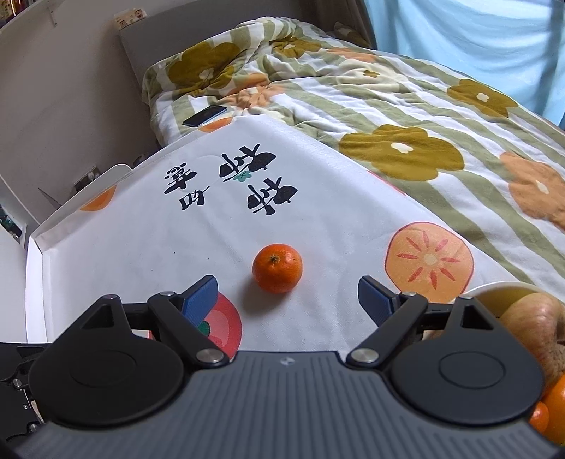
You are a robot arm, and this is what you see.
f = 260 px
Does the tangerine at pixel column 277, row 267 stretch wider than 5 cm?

nope

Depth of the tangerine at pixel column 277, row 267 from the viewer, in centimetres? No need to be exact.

Its depth is about 19 cm.

